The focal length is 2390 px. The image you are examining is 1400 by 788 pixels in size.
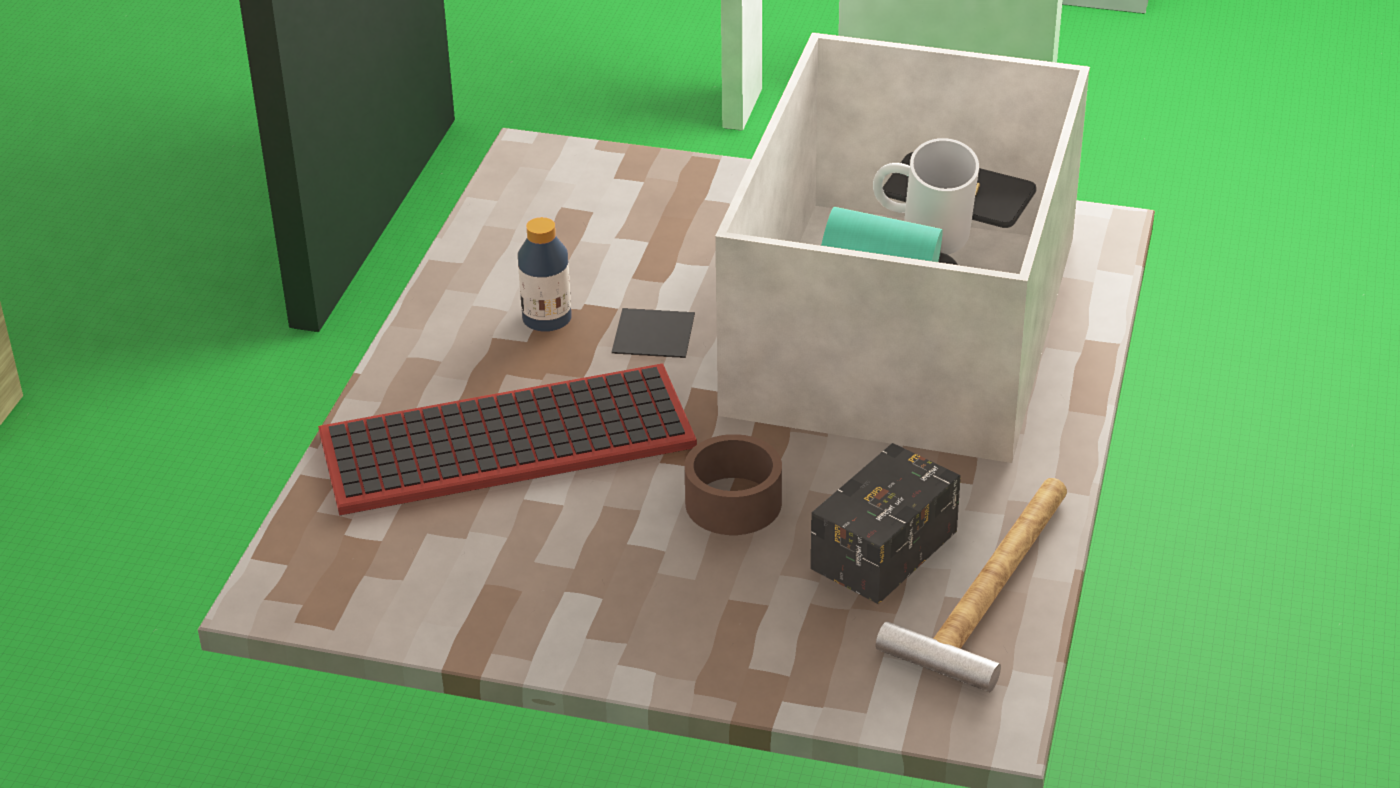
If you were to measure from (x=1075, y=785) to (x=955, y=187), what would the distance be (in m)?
0.804

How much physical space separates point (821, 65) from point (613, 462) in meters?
0.533

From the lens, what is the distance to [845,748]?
2.065 metres

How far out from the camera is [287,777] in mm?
2913

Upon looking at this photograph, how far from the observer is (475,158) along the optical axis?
4.005 m

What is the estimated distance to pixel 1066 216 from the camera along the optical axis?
2.526m

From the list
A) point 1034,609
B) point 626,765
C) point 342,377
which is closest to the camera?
point 1034,609

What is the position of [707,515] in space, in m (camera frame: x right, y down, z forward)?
(0.007, 0.115, 2.268)

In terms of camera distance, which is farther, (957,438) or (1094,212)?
(1094,212)

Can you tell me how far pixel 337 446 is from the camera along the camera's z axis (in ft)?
7.748

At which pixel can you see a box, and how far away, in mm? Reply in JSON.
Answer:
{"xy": [884, 522], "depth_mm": 2177}

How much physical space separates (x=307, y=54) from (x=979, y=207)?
4.200 ft

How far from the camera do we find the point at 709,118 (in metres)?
4.093

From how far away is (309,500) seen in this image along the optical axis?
232.4cm

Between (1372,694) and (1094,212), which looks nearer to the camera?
(1094,212)

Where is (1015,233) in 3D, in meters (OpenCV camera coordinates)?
(0.351, -0.179, 2.659)

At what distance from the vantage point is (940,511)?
87.56 inches

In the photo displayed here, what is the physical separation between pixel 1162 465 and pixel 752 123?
1.077 metres
